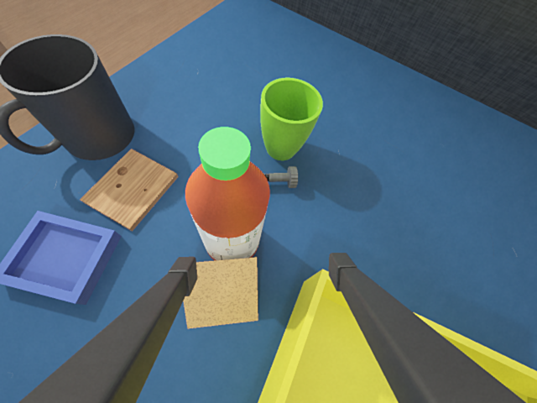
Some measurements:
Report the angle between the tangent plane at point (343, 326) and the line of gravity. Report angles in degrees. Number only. 90
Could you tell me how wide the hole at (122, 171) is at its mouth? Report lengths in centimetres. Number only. 1.3
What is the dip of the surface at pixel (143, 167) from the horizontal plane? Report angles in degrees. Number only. 0
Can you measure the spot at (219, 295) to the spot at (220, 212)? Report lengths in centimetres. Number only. 12.0
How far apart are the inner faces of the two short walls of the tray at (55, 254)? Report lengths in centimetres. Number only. 7.1
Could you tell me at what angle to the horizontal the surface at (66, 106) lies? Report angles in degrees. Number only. 90
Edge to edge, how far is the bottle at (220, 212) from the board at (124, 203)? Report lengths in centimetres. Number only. 7.5
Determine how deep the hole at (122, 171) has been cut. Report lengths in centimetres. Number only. 0.7
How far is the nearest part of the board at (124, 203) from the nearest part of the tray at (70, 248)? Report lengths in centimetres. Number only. 1.0
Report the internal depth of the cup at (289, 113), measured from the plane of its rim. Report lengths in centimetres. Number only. 9.0
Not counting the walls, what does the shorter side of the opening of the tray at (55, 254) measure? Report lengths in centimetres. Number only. 6.0
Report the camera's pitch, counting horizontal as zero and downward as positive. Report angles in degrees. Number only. 64
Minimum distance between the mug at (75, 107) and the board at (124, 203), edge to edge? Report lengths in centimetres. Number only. 1.4
